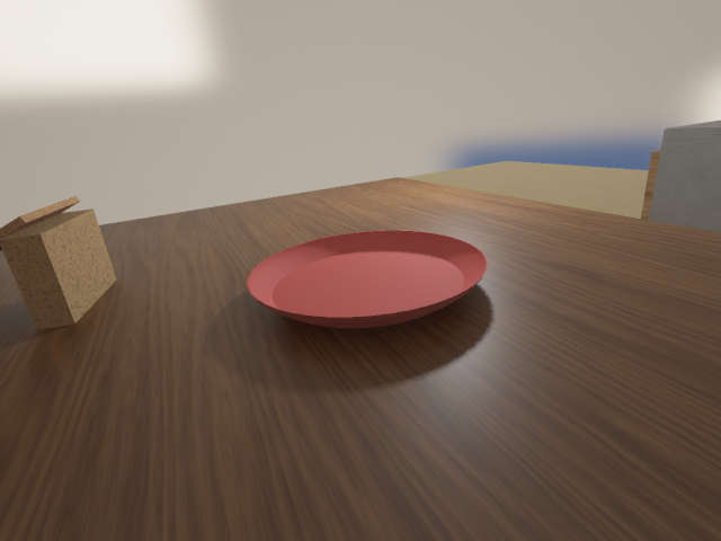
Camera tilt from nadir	69°
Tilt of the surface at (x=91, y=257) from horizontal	90°
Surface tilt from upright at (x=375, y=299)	90°
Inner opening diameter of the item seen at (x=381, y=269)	23.5 cm
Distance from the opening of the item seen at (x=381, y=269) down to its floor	2.0 cm
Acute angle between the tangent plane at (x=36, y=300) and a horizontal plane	90°
